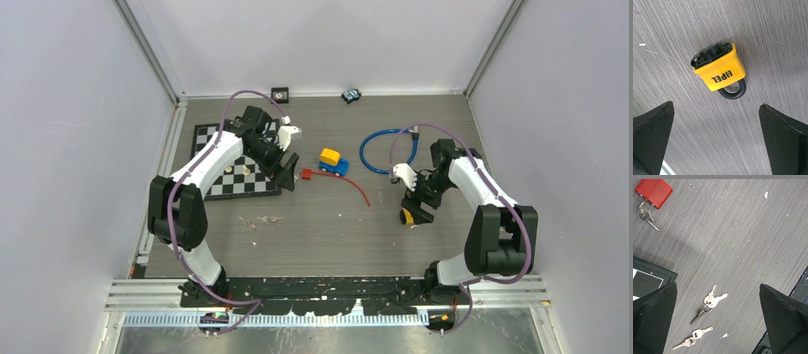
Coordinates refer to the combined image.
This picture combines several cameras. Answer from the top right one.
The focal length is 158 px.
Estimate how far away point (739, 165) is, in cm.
28.6
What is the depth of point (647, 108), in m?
0.243
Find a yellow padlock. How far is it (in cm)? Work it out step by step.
Location: (720, 70)
Endpoints: (703, 80), (742, 64)
Apparent size = √((742 - 703)² + (80 - 64)²) = 42 px
Physical size ≈ 4.5 cm
Distance from the camera = focal length × physical size / apparent size = 158 × 4.5 / 42 = 16.9 cm
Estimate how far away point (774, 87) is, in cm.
19.6
